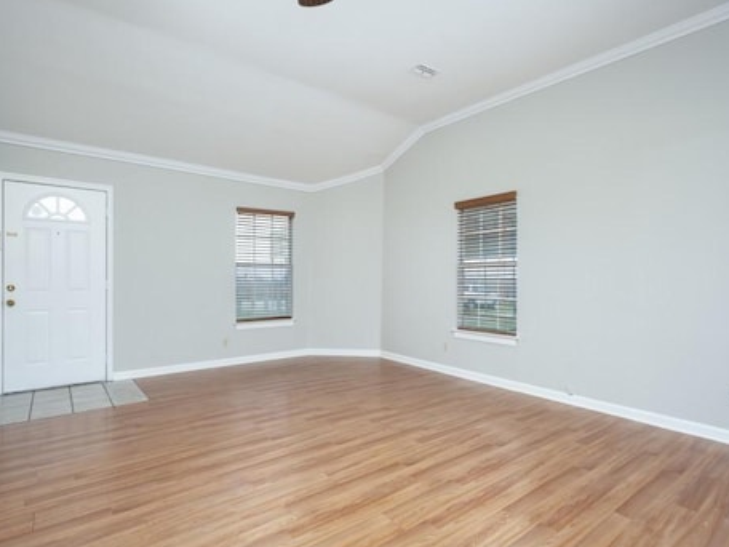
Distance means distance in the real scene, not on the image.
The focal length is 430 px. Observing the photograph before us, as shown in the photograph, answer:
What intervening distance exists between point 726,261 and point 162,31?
487 cm

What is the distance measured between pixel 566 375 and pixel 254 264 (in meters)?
4.54

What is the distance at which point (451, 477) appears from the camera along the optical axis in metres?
2.63

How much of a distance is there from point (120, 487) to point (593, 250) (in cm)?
411

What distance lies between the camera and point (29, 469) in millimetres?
2913

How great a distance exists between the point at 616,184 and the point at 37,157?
5985 mm

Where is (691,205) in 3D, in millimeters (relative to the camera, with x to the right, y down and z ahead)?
(2639, -545, 3253)

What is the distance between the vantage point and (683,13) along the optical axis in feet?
10.4

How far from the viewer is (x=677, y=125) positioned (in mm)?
3351

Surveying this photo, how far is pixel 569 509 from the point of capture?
88.0 inches

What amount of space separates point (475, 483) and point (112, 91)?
476 centimetres

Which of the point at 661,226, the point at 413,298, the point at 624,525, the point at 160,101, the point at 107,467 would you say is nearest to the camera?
the point at 624,525

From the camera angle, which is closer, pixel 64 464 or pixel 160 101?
pixel 64 464

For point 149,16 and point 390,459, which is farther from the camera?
point 149,16

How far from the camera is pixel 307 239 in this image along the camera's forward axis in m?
7.02

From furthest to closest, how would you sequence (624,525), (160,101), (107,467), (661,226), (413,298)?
(413,298)
(160,101)
(661,226)
(107,467)
(624,525)

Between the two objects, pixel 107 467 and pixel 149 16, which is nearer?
pixel 107 467

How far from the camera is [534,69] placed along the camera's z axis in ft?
13.4

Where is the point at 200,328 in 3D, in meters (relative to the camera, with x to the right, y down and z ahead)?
(-2.19, 0.75, 5.95)

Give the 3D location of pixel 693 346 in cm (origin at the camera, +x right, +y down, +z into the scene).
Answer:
(265, 59, 323)

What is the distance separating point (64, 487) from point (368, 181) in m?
5.22

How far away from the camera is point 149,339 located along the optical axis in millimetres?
5564

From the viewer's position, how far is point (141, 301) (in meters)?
5.53
